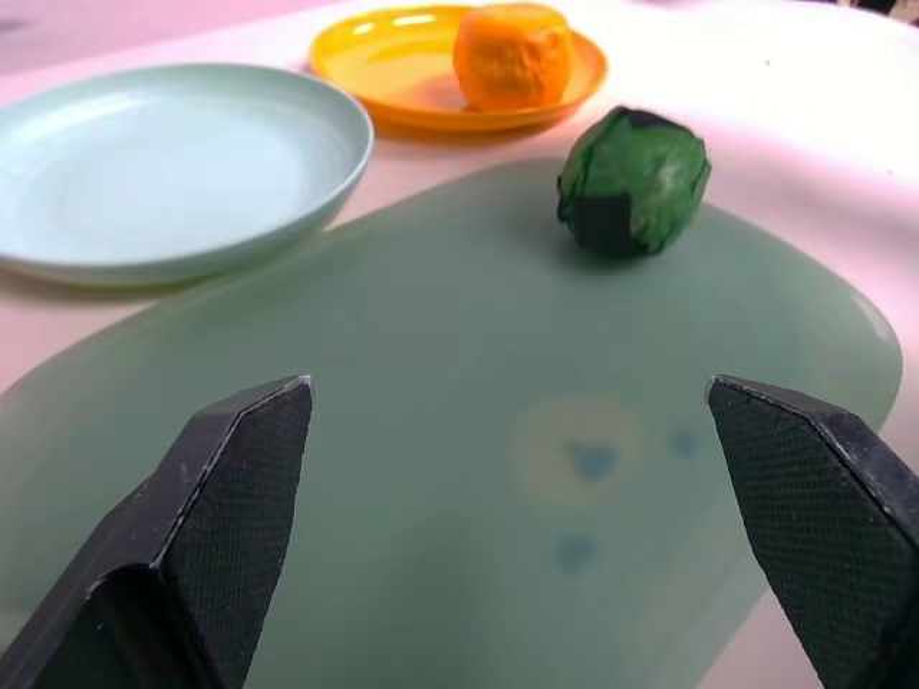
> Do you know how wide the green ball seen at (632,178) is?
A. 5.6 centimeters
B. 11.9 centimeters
A.
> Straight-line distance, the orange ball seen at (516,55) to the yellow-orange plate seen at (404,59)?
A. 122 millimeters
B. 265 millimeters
A.
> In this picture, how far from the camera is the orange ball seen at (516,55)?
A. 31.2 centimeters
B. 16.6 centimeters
A.
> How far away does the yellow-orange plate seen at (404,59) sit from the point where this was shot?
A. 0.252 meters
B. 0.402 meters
B.
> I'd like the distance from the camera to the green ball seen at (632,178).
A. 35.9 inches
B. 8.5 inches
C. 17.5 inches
B.
